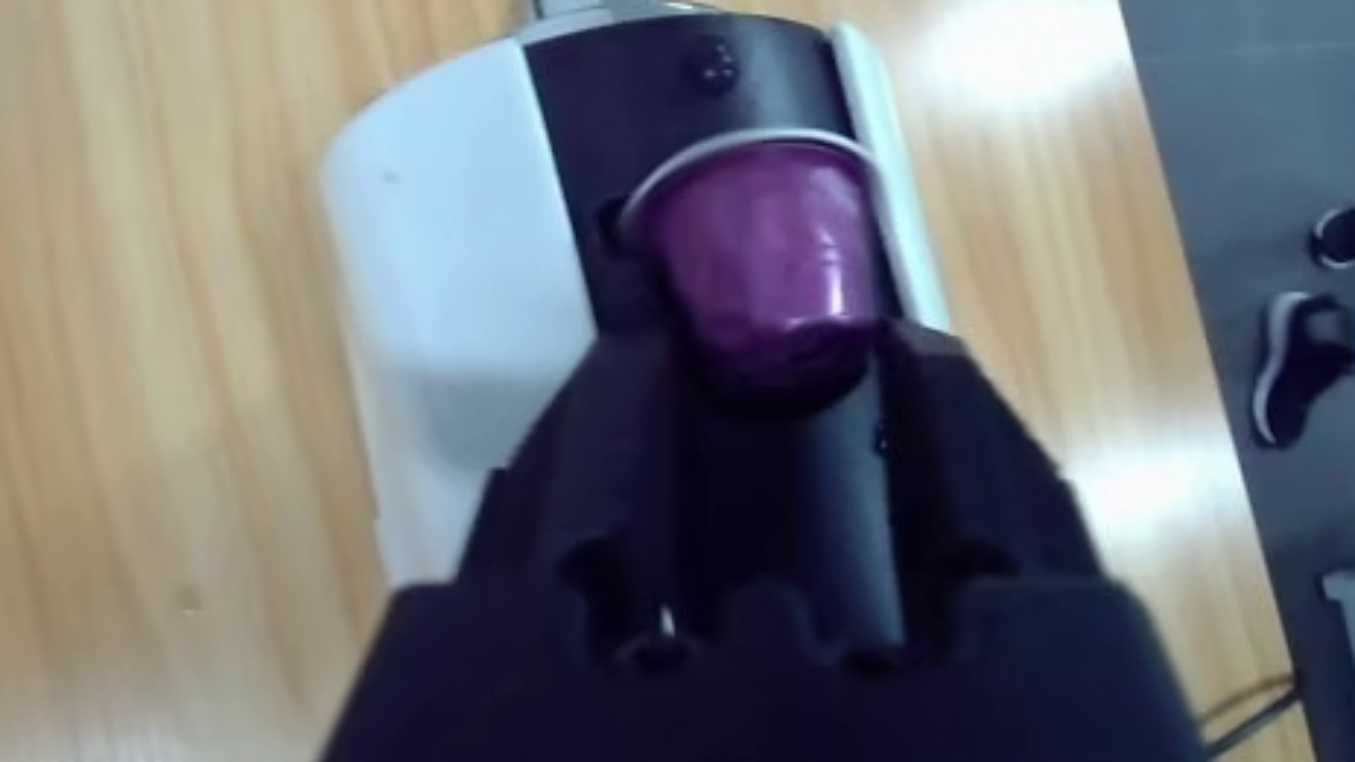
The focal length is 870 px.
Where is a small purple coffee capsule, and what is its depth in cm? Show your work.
Position in the image: (769, 240)
Endpoints: (665, 270), (872, 262)
Size in the image = sqrt((872 - 665)**2 + (270 - 262)**2) = 207 px
True size ~ 2.9 cm
Distance = focal length * true size / size in the image = 870 * 2.9 / 207 = 12.2 cm
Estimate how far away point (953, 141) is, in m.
0.416
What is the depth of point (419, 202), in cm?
12.1
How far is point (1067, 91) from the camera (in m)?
0.448
